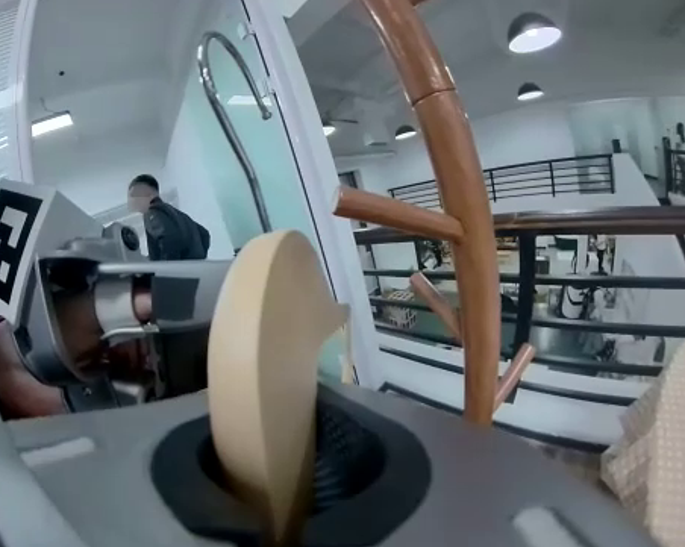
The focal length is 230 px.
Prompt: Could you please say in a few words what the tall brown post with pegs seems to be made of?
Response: Polished wood

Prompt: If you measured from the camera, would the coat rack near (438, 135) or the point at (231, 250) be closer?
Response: The coat rack near (438, 135) is in front.

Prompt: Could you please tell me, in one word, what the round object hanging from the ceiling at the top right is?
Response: Lamp

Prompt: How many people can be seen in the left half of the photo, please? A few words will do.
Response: One person

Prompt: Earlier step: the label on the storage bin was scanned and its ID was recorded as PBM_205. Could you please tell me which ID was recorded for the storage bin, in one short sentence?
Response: The storage bin's ID was recorded as PBM_205.

